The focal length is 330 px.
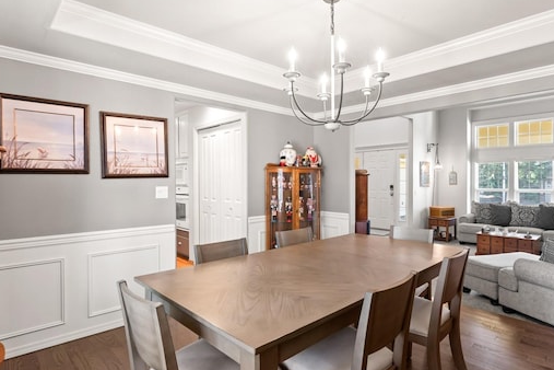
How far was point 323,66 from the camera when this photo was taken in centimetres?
340

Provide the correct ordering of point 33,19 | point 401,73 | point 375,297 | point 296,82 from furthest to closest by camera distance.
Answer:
point 296,82, point 401,73, point 33,19, point 375,297

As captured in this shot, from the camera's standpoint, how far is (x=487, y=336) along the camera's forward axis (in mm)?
2679

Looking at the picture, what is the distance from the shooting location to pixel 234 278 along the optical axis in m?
1.78

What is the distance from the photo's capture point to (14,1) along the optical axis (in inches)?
76.6

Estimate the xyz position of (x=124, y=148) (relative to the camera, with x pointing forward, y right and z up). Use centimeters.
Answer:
(316, -140, 33)

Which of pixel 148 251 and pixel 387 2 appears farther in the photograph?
pixel 148 251

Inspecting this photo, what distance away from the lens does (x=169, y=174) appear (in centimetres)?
346

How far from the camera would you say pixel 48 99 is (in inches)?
110

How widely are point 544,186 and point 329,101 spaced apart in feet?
18.6

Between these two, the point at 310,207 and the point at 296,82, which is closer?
the point at 296,82

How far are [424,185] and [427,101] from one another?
4370mm

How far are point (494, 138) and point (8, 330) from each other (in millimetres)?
8682

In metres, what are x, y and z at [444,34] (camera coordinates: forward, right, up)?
(2.63, 1.35, 1.21)

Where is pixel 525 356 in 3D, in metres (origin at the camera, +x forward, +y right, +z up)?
(2.35, 1.87, -1.29)

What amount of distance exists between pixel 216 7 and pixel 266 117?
2072 mm

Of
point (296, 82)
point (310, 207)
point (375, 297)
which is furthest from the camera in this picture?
point (310, 207)

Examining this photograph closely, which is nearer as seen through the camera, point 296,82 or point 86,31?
point 86,31

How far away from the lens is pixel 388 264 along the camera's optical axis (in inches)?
78.9

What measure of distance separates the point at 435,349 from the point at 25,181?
3.12 meters

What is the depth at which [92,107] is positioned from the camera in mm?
2998

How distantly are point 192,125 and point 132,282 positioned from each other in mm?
3026

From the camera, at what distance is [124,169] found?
3.16 meters
